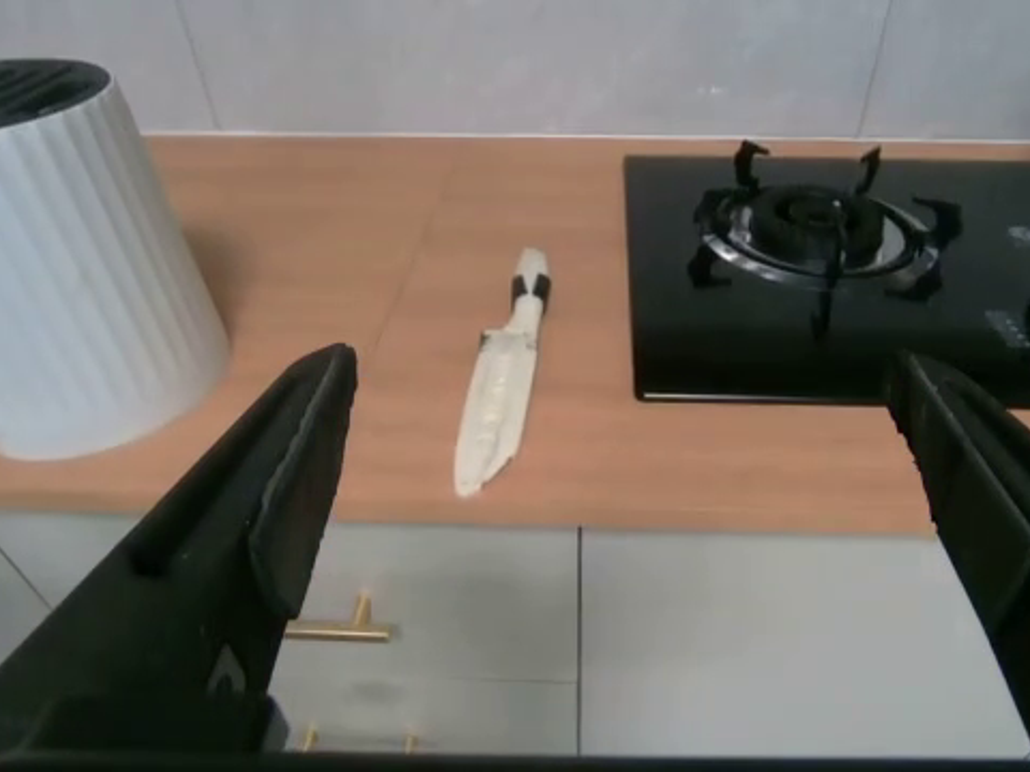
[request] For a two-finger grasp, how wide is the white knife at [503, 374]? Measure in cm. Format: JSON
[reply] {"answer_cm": 3.9}
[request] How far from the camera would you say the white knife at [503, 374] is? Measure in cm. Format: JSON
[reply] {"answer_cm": 47.2}
